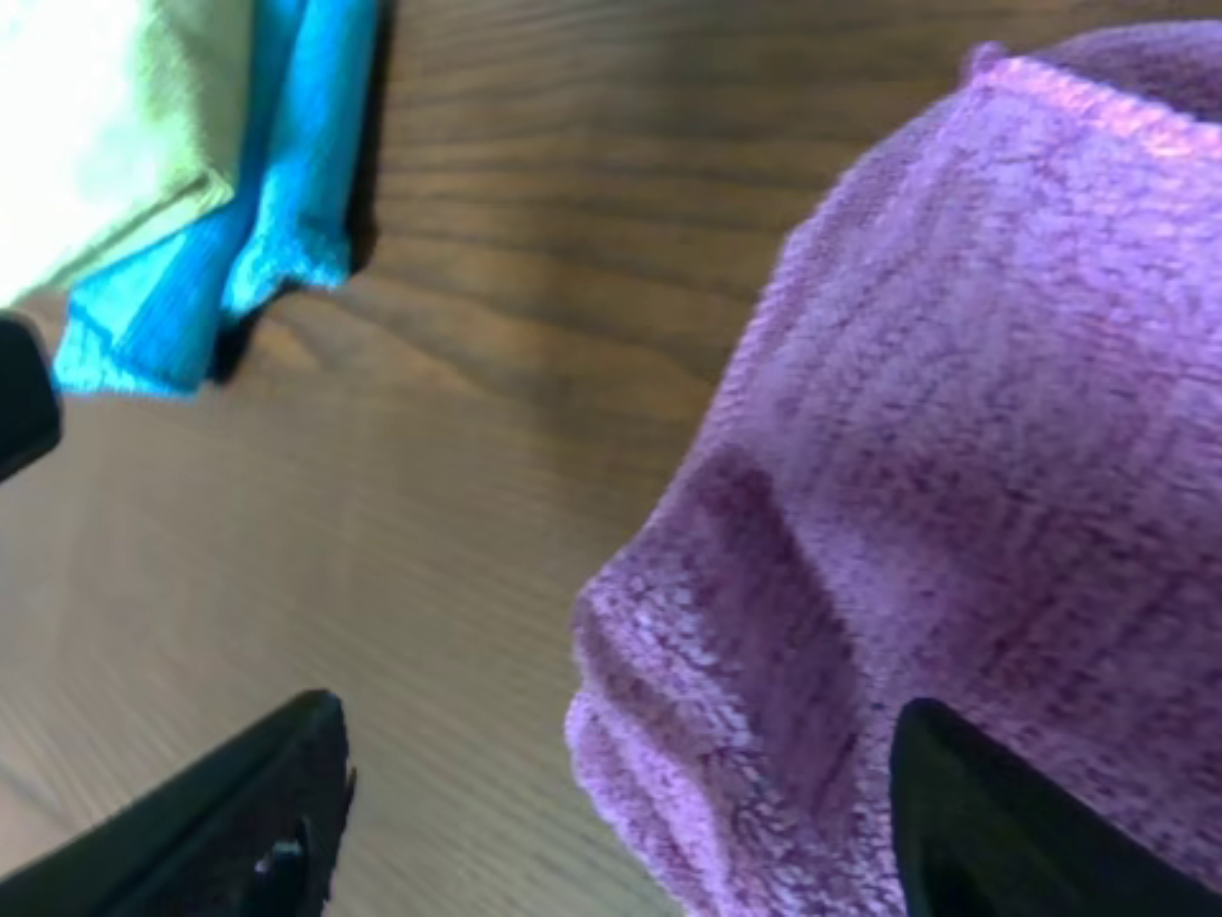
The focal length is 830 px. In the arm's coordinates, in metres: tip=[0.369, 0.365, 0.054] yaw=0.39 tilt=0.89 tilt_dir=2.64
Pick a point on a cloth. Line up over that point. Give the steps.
Cloth: at (1047, 505)
Where the gripper would land: (671, 747)
Error right in the picture ≈ 0.045 m
Error up in the picture ≈ 0.027 m
Picture right, in the arm's axes = (cos(yaw), sin(yaw)) = (cos(0.39), sin(0.39)) = (0.925, 0.380)
Picture up, in the arm's axes = (-sin(yaw), cos(yaw)) = (-0.380, 0.925)
Move = error right · picture right + error up · picture up = 0.045 · (0.925, 0.380) + 0.027 · (-0.380, 0.925) = (0.031, 0.042) m
Goal = tip + move = (0.369, 0.365) + (0.031, 0.042) = (0.400, 0.407) m
Length of the move = √(0.031² + 0.042²) = 0.052 m
Lined up to begin with (within 0.02 m)? 0.052 ≥ 0.02, so no
